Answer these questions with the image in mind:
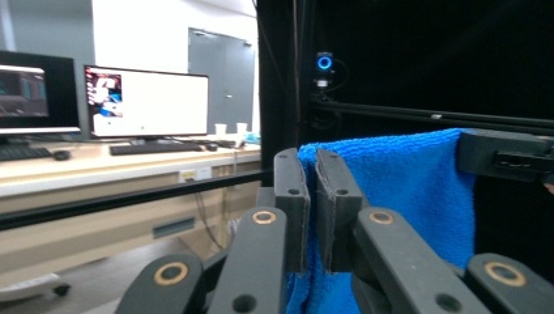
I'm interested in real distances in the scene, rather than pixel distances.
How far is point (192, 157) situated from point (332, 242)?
4.615 feet

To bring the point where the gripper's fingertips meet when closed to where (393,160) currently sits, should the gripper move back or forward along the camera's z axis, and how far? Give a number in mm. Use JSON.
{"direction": "forward", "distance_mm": 44}

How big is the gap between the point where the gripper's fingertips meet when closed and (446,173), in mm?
113

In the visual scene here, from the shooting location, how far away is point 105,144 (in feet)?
4.905

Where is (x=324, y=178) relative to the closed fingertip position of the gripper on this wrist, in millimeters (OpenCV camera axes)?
(6, -1, -23)

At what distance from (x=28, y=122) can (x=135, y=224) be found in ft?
2.186

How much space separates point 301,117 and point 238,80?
4018 mm

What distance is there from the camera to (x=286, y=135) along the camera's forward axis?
4.548ft

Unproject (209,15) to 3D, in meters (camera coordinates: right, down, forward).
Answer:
(-1.031, -2.165, 4.300)

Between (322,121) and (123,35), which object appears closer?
(322,121)

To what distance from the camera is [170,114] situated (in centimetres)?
160.4

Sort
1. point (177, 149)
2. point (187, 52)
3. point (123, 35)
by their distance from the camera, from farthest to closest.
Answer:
point (187, 52), point (123, 35), point (177, 149)

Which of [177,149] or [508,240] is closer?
[508,240]

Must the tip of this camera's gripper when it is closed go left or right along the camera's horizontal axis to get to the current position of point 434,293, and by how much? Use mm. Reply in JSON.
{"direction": "right", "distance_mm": 17}

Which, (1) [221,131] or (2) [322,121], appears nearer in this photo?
(2) [322,121]

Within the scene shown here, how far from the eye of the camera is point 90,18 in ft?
4.951

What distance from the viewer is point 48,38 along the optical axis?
1420mm

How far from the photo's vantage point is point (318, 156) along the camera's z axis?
4.39 inches

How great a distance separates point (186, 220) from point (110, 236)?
0.347m

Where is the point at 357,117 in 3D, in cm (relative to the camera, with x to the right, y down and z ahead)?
(36.0, -18.1, 127.7)

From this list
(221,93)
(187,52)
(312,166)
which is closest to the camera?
(312,166)

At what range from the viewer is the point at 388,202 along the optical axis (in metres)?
0.164

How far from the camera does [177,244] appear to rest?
77.93 inches

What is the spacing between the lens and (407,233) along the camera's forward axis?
65mm

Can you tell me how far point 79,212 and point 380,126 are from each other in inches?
44.36

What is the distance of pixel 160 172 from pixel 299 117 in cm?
68.5

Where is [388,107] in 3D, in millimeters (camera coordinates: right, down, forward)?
(428, -190, 1090)
